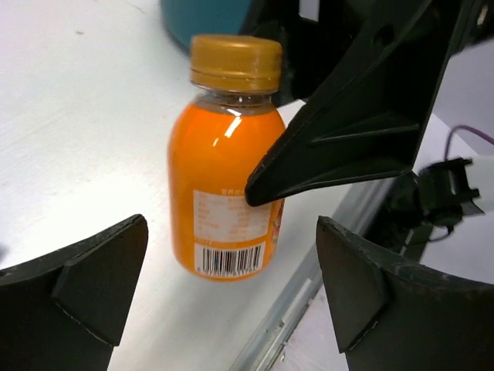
claw tip to the orange-filled bottle distance - 9 millimetres
